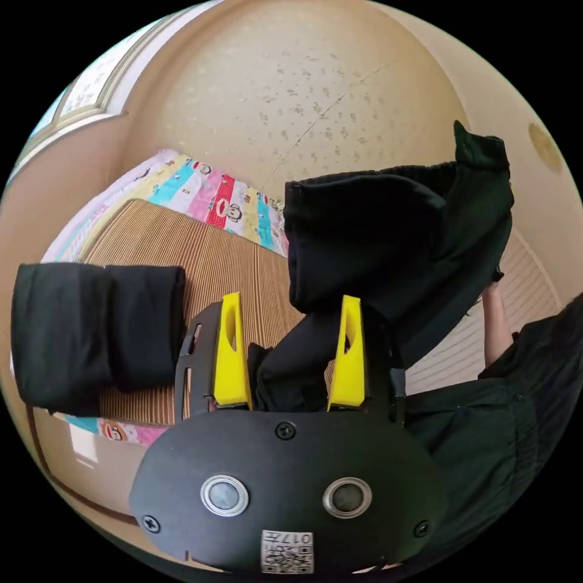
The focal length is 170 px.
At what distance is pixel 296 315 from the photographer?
773mm

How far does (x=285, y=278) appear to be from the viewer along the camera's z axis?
872 mm

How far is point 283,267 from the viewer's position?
0.912 meters
